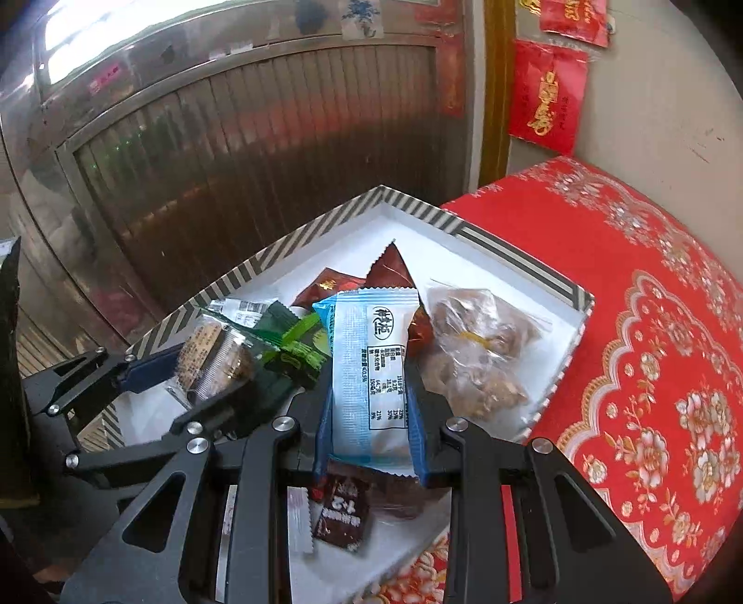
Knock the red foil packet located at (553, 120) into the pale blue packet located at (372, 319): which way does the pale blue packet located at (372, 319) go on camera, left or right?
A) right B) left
B

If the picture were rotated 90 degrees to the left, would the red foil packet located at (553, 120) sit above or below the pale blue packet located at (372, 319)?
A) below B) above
B

